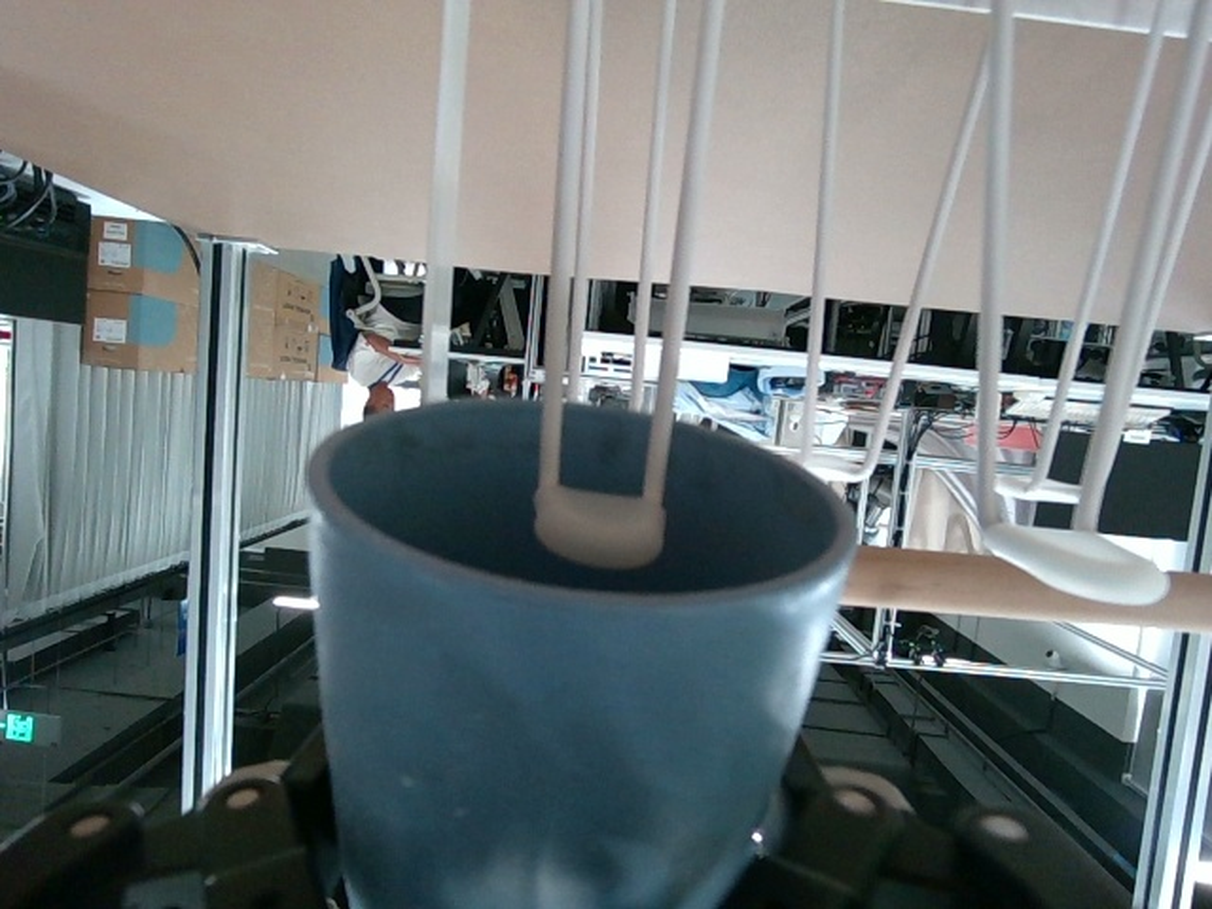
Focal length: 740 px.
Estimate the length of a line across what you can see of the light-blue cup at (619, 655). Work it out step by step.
Actual size ≈ 6.4 cm
Edges: (319, 655), (819, 655)
Apparent size = 819 - 319 = 500 px
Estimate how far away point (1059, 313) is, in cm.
77.1
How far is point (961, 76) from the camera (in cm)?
28.7
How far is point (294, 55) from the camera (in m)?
0.323
